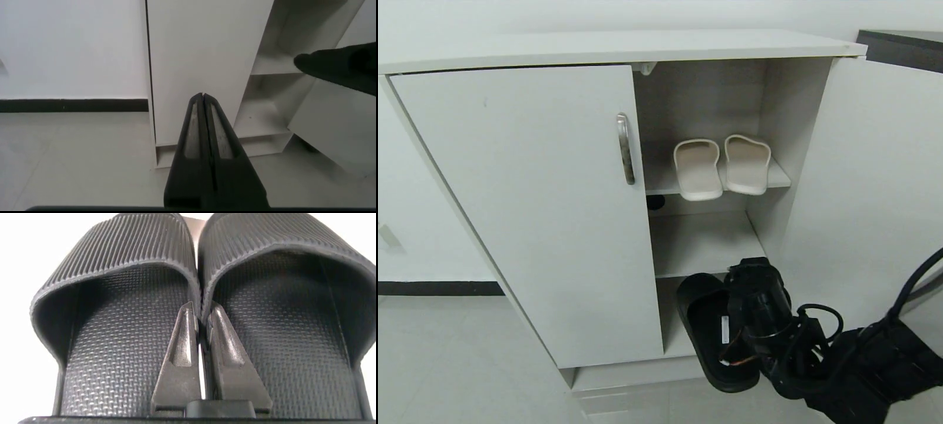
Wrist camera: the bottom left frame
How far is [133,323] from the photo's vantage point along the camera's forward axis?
0.150 meters

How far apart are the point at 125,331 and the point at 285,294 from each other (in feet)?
0.441

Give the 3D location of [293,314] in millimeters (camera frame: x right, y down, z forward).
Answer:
(87, -3, 155)

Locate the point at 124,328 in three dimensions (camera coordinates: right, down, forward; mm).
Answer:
(-48, 8, 149)

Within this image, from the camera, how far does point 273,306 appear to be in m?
0.157

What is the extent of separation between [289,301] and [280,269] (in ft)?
0.101

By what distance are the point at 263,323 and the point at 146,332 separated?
0.300 ft

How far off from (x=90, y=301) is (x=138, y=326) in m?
0.045

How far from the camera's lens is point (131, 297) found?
15.9 centimetres

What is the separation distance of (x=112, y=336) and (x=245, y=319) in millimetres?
104

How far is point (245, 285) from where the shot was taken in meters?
0.162

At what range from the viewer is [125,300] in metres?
0.159

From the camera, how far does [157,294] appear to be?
0.508 feet

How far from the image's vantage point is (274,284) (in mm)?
164

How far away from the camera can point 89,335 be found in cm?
14.5

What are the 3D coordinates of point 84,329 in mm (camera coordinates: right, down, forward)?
(-78, 9, 147)

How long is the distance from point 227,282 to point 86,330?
117 millimetres

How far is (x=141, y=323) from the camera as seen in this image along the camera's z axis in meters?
0.150
